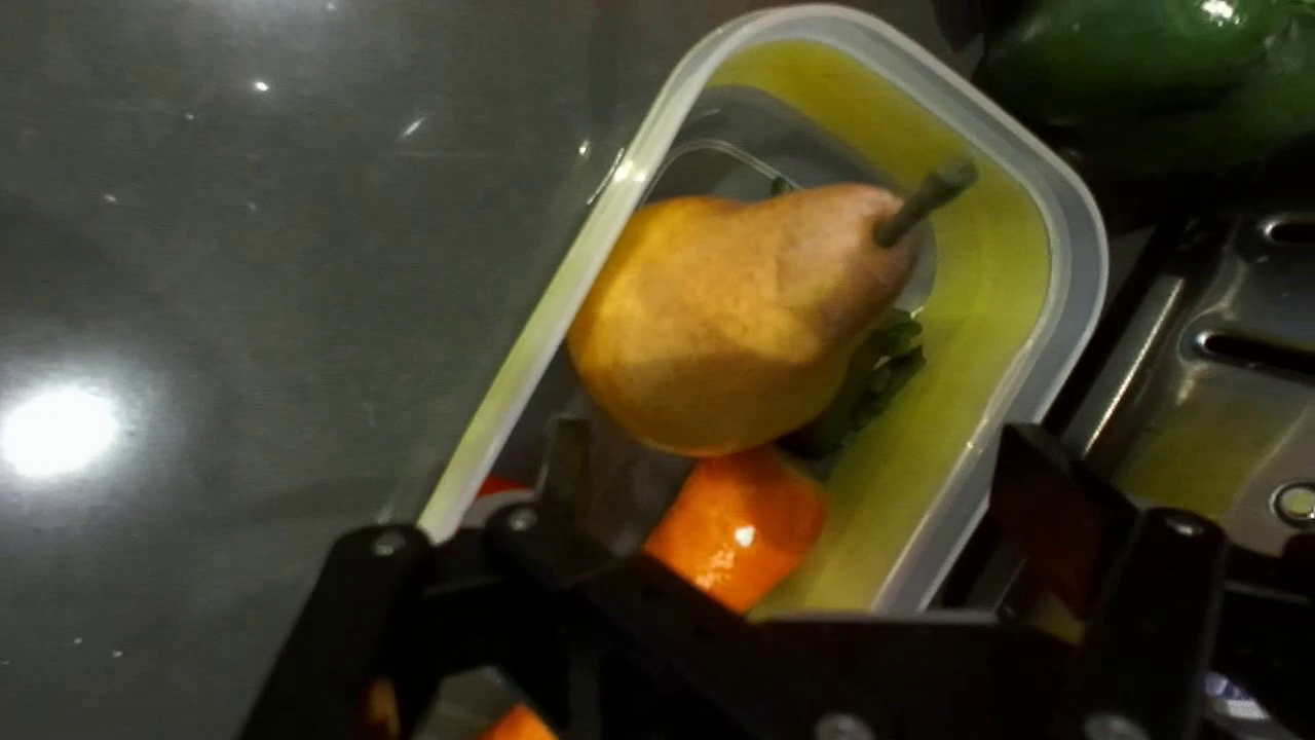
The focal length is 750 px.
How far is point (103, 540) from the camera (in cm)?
20.3
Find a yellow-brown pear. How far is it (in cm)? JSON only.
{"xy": [742, 294], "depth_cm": 15.9}
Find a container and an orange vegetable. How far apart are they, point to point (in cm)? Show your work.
Container: at (865, 114), depth ≈ 19.1 cm
Orange vegetable: at (737, 532), depth ≈ 19.7 cm
Offset across the image ≈ 11.2 cm
Depth offset = 19.7 − 19.1 = 0.6 cm
Distance = √(offset across the image² + depth offset²) = √(11.2² + 0.6²) = 11.2 cm
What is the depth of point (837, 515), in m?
0.222
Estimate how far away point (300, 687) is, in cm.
8.1
